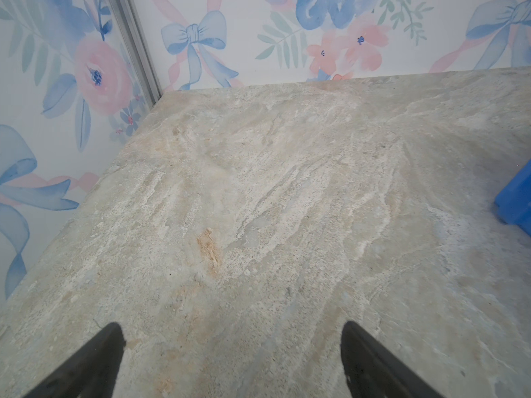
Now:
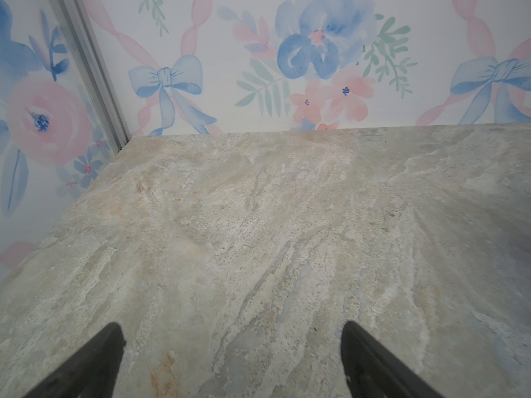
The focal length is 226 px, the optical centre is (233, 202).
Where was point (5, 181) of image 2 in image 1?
[77, 123]
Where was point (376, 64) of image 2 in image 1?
[392, 11]
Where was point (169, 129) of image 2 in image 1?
[196, 84]
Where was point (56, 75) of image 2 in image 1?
[104, 35]
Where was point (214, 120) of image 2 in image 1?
[236, 73]
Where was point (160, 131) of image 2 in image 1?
[188, 86]
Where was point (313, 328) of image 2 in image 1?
[307, 216]
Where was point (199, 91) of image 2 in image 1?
[223, 46]
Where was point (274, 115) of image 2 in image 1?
[291, 67]
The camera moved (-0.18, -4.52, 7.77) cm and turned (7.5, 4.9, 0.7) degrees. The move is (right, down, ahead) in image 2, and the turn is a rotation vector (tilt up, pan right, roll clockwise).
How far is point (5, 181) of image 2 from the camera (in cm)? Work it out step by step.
Same point in image 1: (77, 123)
Lens distortion: small, but non-square pixels can throw off triangulation
Estimated depth ≈ 28.8 cm
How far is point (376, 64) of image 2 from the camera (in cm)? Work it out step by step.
Same point in image 1: (392, 11)
Lens distortion: small, but non-square pixels can throw off triangulation
Estimated depth ≈ 37.9 cm
